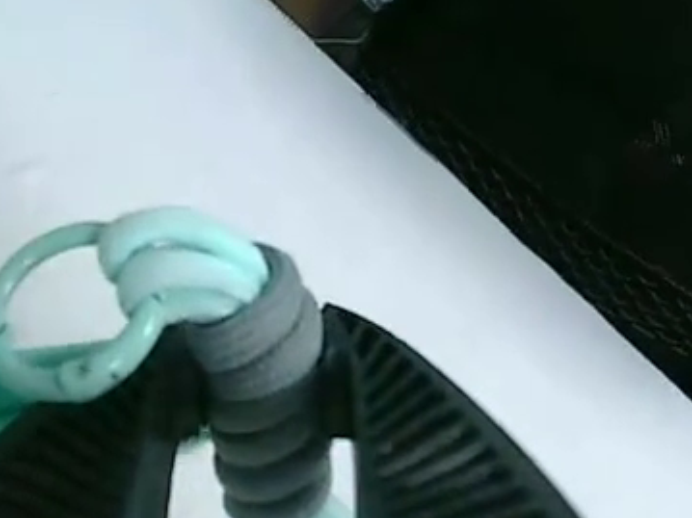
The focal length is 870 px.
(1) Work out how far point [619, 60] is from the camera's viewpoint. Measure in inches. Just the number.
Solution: 21.2
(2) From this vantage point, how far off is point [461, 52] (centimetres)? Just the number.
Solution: 63.2
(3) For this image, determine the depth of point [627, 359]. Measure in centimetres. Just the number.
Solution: 48.5
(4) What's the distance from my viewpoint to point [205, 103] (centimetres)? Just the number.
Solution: 45.4
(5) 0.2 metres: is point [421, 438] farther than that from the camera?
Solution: Nope.
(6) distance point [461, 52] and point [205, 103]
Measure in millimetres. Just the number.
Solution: 249
